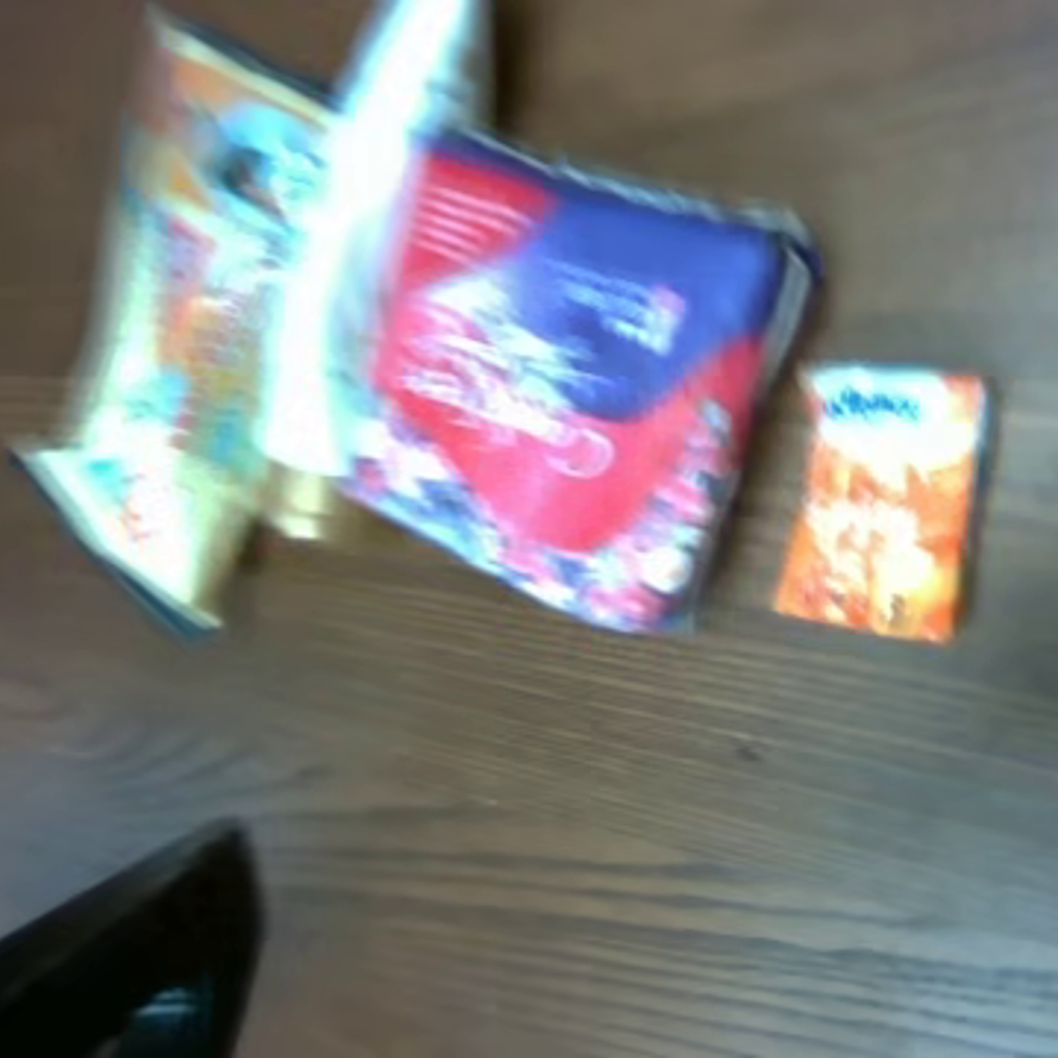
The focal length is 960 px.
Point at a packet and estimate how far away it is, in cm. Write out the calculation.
Pixel: (877, 545)
Opposite edges: (865, 630), (900, 368)
Apparent span = √((900 - 865)² + (630 - 368)²) = 264 px
Real span ≈ 7.3 cm
Depth = focal length · real span / apparent span = 960 · 7.3 / 264 = 26.5 cm
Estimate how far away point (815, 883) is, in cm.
31.1
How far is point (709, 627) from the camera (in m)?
0.321
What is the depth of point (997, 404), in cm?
27.7
